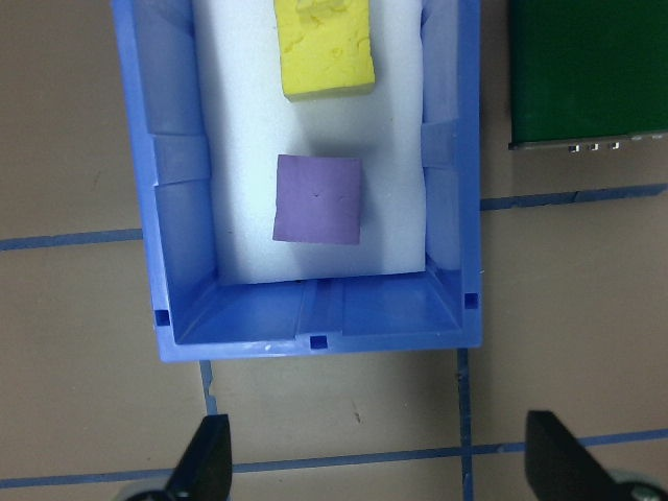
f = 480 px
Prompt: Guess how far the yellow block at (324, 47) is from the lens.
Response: It's roughly 31.1 cm from the lens.

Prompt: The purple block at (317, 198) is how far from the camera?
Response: Looks like 33.6 cm.

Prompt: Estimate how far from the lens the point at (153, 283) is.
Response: Roughly 29.8 cm.

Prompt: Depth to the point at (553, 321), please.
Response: Depth: 43.9 cm.

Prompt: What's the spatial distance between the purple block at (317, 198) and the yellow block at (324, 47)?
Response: Around 9.8 cm.

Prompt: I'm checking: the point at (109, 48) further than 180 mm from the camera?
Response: Yes

